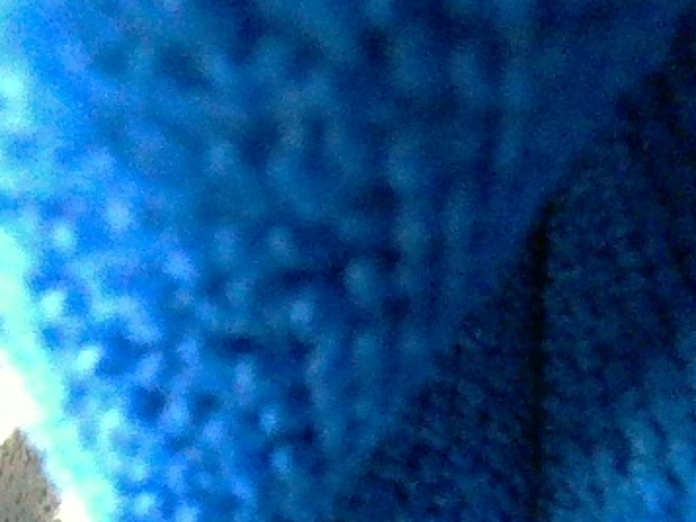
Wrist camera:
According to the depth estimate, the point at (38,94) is 3.0 cm from the camera.
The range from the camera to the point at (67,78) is 2.9 cm.
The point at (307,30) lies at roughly 3.0 cm from the camera.
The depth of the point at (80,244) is 3.3 cm.
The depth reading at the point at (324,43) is 3.0 cm.
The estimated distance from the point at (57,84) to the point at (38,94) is 0.1 cm.
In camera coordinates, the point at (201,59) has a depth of 2.9 cm.
